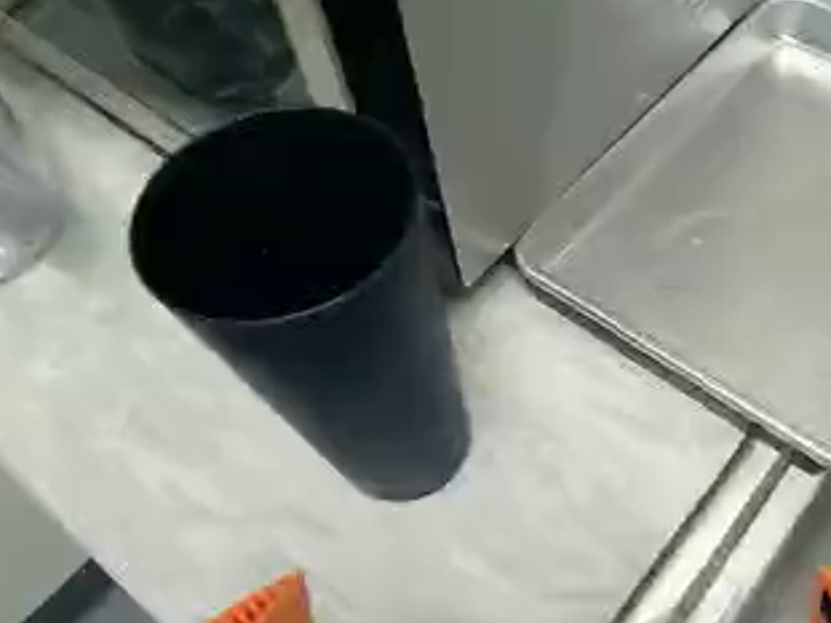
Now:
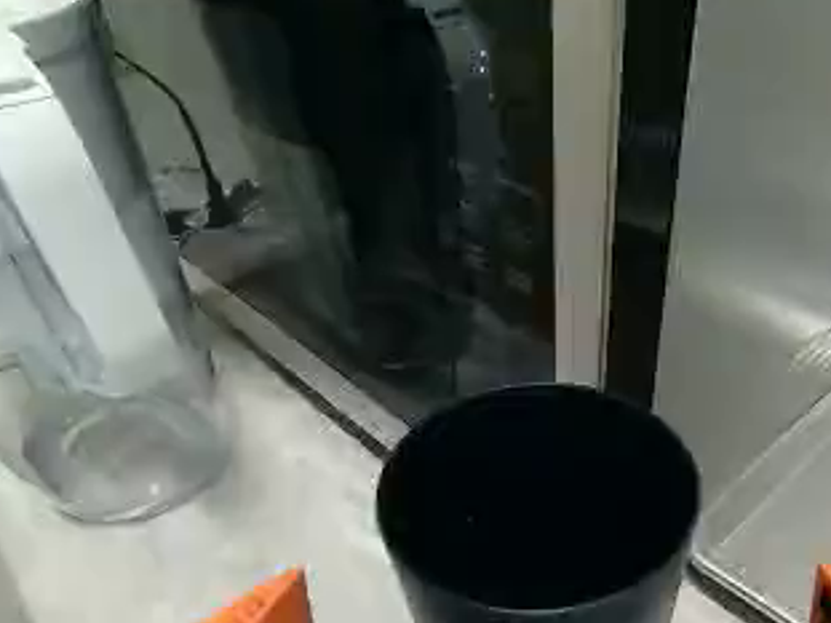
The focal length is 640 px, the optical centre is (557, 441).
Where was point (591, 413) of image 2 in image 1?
[343, 138]
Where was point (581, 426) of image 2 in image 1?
[338, 152]
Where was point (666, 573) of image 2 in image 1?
[388, 284]
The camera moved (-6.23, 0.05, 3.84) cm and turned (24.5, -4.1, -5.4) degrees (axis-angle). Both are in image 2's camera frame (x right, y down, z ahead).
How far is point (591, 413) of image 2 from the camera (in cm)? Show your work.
Same point in image 1: (343, 138)
Lens distortion: small
Corrected for the turn = (343, 138) rotated by (-24.5, 4.1, 5.4) degrees = (426, 420)
Shift in x = 426 − 591 = -165 px
Pixels from centre = 426 − 557 = -131 px
Depth = (focal length × move right − pixels from centre × move ahead) ÷ shift = (640 × (-6.23) − (-131) × 3.84) ÷ (-165) = (-3987.2 − (-503.04)) ÷ (-165) = -3484.16 ÷ (-165) = 21.1 cm
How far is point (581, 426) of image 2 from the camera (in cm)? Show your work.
Same point in image 1: (338, 152)
Lens distortion: small
Corrected for the turn = (338, 152) rotated by (-24.5, 4.1, 5.4) degrees = (419, 431)
Shift in x = 419 − 581 = -162 px
Pixels from centre = 419 − 557 = -138 px
Depth = (focal length × move right − pixels from centre × move ahead) ÷ shift = (640 × (-6.23) − (-138) × 3.84) ÷ (-162) = (-3987.2 − (-529.92)) ÷ (-162) = -3457.28 ÷ (-162) = 21.3 cm
